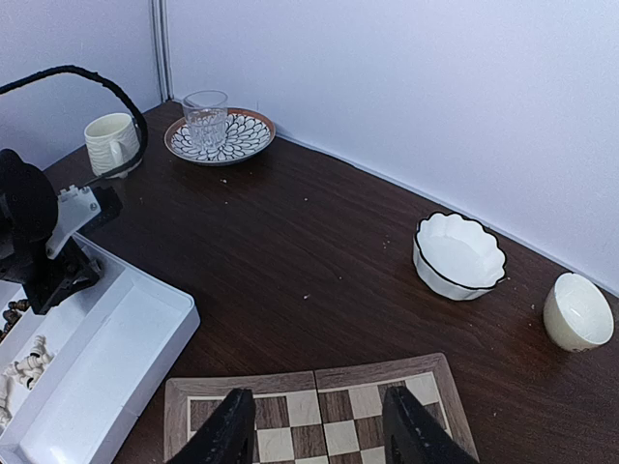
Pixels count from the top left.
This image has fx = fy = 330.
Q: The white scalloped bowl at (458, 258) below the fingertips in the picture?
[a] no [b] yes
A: [a]
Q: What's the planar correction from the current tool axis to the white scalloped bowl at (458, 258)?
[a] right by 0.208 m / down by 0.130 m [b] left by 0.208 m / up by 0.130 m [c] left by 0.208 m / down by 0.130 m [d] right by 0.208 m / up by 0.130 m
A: [a]
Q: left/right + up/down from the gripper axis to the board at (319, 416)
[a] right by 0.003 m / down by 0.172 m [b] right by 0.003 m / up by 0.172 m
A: [a]
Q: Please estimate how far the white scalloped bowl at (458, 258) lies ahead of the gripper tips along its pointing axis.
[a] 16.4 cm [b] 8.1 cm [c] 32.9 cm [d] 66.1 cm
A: [c]
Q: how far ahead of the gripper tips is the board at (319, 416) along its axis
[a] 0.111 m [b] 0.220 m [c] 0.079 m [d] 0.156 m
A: [a]
